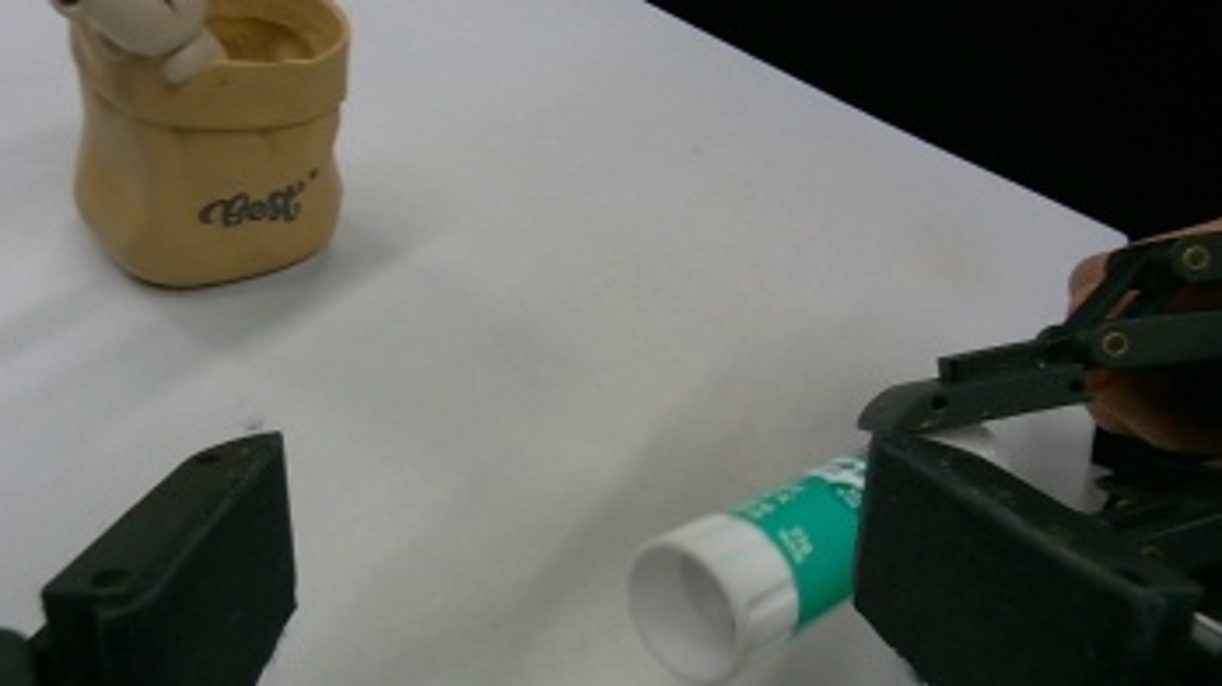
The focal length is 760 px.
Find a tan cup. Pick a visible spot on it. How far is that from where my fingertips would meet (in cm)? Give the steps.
Where the fingertips would meet: at (578, 470), depth ≈ 11.4 cm
Tan cup: at (208, 169), depth ≈ 21.9 cm
Ahead = object depth − fingertip depth = 21.9 − 11.4 = 10.5 cm
Right of the fingertips ≈ -9.8 cm
Down from the fingertips ≈ -8.0 cm
Distance = √(ahead² + right² + down²) = √(10.5² + (-9.8)² + (-8.0)²) = 16.4 cm
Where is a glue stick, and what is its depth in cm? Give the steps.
Position in the image: (744, 572)
Edges: (735, 510), (790, 634)
Size in the image = √((790 − 735)² + (634 − 510)²) = 136 px
Physical size ≈ 2.2 cm
Distance = focal length × physical size ÷ size in the image = 760 × 2.2 ÷ 136 = 12.3 cm
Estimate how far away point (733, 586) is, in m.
0.121
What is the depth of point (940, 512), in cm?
8.2
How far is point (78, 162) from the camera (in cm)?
23.6
